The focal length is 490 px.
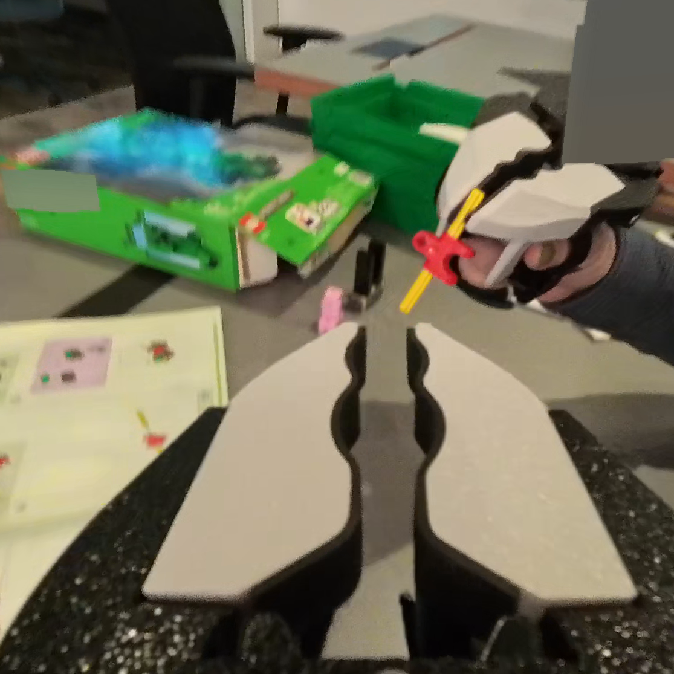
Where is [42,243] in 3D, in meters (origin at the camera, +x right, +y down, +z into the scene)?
(-0.303, -0.096, 0.553)

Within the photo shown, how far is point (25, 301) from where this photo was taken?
0.474 m

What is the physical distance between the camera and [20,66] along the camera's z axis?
3.172 m

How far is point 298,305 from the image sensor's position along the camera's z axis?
1.622 feet

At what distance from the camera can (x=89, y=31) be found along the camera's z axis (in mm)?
3418

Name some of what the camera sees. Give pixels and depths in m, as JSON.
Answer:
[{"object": "instruction booklet", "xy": [77, 422], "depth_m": 0.363}, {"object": "green bin", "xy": [390, 133], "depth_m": 0.564}, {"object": "red connector", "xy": [437, 250], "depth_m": 0.185}, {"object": "axle", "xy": [419, 289], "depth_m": 0.193}, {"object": "green set box", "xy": [183, 205], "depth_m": 0.470}]

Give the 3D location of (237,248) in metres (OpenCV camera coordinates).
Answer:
(-0.089, -0.081, 0.474)

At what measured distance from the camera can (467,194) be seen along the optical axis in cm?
18.1

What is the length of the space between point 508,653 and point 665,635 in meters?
0.020

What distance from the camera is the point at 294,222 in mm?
485

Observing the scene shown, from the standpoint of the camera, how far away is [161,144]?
1.925ft

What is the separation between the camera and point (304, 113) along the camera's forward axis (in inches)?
120.91
